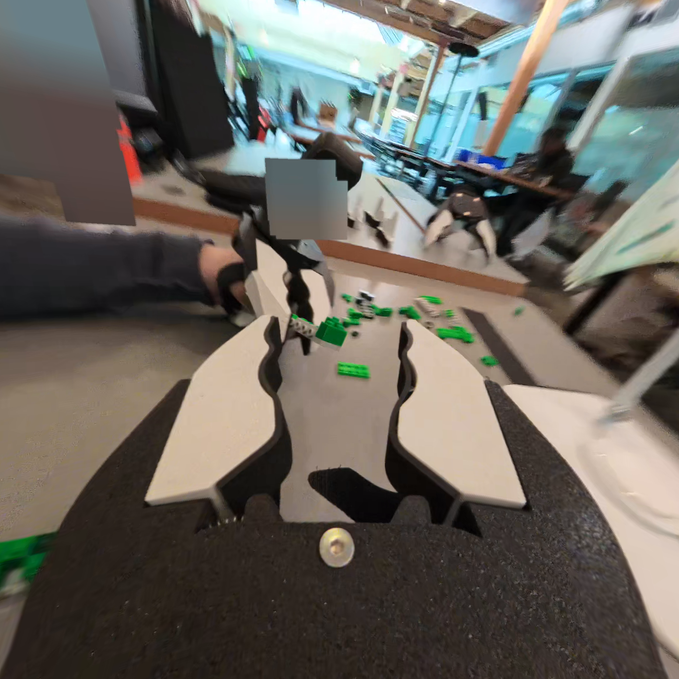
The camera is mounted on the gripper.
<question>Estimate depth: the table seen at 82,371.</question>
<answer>Estimated at 22.5 cm.</answer>
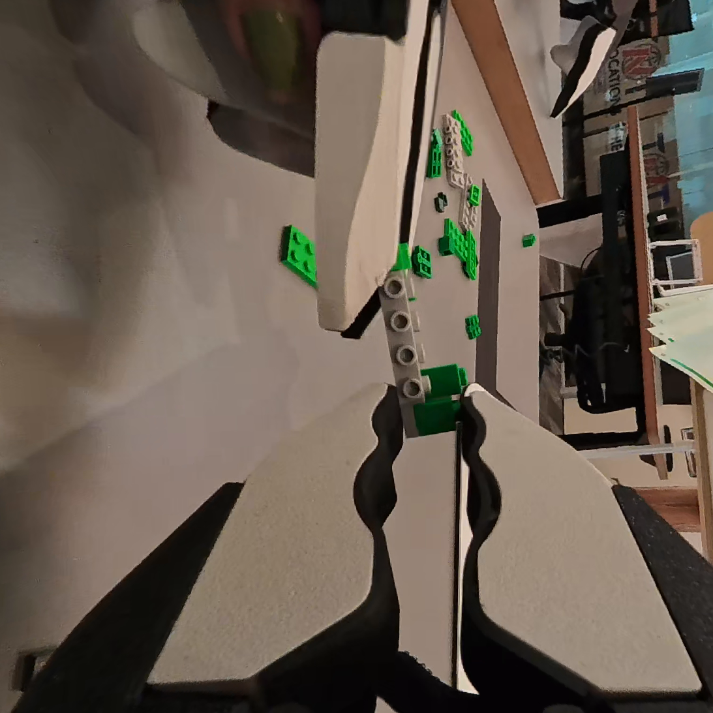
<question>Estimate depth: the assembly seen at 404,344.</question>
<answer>Estimated at 12.9 cm.</answer>
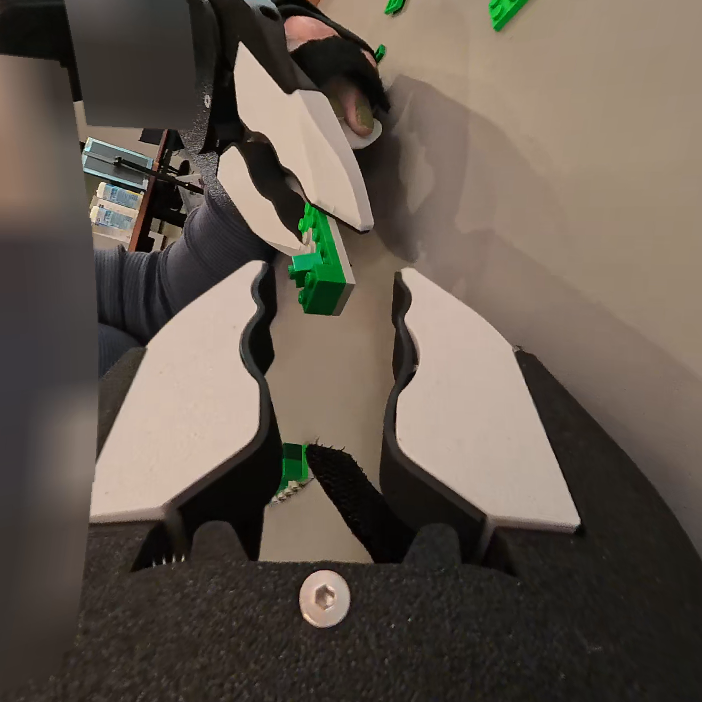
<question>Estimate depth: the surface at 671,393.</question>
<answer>Estimated at 9.9 cm.</answer>
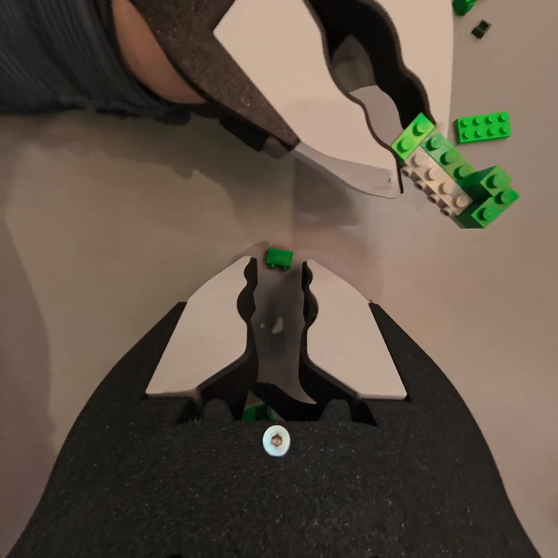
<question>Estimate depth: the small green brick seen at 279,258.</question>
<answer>Estimated at 14.8 cm.</answer>
